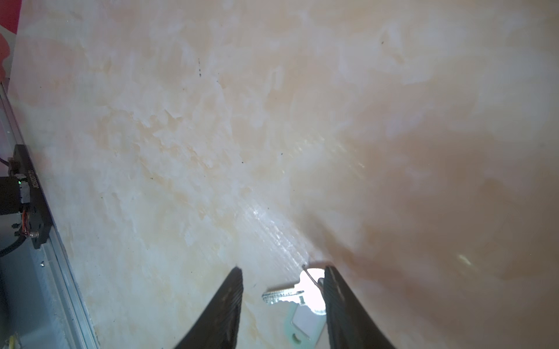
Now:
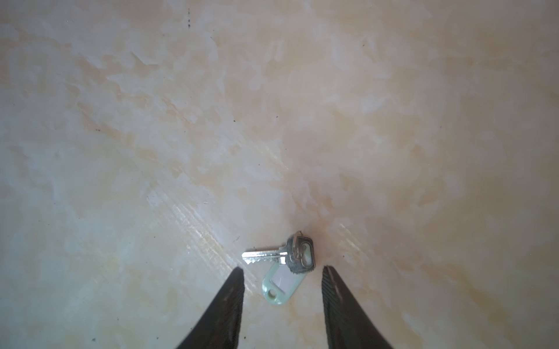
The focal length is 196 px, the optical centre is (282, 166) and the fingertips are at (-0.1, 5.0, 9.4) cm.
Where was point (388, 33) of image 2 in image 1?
[417, 17]
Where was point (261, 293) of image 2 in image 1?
[286, 336]
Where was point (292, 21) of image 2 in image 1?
[290, 41]
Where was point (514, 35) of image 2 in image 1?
out of view
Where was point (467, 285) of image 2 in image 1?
out of view
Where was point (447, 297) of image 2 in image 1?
out of view
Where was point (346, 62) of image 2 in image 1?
[359, 73]
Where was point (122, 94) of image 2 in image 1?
[163, 147]
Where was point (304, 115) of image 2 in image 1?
[312, 148]
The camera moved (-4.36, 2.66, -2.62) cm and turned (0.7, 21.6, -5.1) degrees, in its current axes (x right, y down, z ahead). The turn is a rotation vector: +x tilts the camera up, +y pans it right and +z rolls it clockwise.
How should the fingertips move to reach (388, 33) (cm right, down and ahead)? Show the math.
Match in image 1: (417, 17)
Lens distortion: small
With the camera's turn undone = (417, 17) rotated by (-0.7, -21.6, 5.1) degrees = (336, 52)
Parallax in x = 336 − 388 = -52 px
Pixels from centre = 336 − 282 = 54 px
Depth = (focal length × move right − pixels from centre × move ahead) / parallax = (196 × (-4.36) − 54 × (-2.62)) / (-52) = (-854.56 − (-141.48)) / (-52) = -713.08 / (-52) = 13.7 cm
Right of the camera ≈ 7.4 cm
Down from the camera ≈ -8.7 cm
From the fingertips = (right, down, depth) − fingertips = (7.4, -8.7, 13.7) − (-0.1, 5.0, 9.4) = (7.5, -13.7, 4.3) cm
Between the fingers? no
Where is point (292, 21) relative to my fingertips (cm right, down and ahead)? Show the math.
Match in image 1: (290, 41)
Lens distortion: small
With the camera's turn undone = (290, 41) rotated by (-0.7, -21.6, 5.1) degrees = (226, 36)
Parallax in x = 226 − 292 = -66 px
Pixels from centre = 226 − 282 = -56 px
Depth = (focal length × move right − pixels from centre × move ahead) / parallax = (196 × (-4.36) − (-56) × (-2.62)) / (-66) = (-854.56 − 146.72) / (-66) = -1001.28 / (-66) = 15.2 cm
Right of the camera ≈ 0.8 cm
Down from the camera ≈ -10.6 cm
From the fingertips = (right, down, depth) − fingertips = (0.8, -10.6, 15.2) − (-0.1, 5.0, 9.4) = (0.9, -15.6, 5.8) cm
Between the fingers? no
